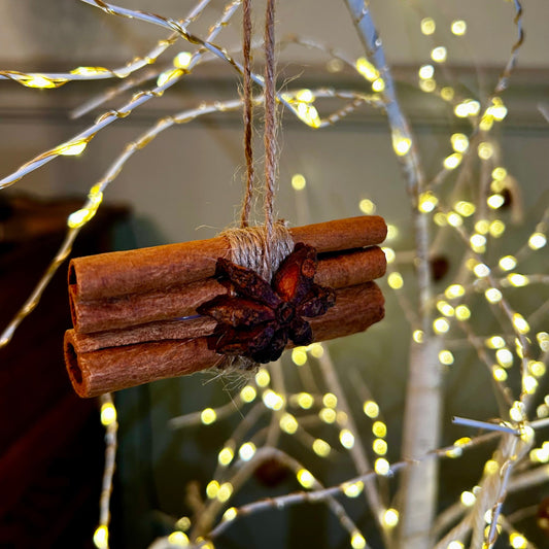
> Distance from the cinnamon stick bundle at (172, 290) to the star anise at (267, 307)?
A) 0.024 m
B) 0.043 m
A)
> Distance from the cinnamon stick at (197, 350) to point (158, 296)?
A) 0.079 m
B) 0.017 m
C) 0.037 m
B)
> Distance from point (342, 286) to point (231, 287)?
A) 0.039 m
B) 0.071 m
A)
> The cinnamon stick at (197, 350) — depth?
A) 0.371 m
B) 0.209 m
B)
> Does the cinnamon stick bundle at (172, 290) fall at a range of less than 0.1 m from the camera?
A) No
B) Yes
A)
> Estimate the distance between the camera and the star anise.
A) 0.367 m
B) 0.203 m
B)
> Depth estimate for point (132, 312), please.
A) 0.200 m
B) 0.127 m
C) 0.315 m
A)
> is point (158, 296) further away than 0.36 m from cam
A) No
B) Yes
A)
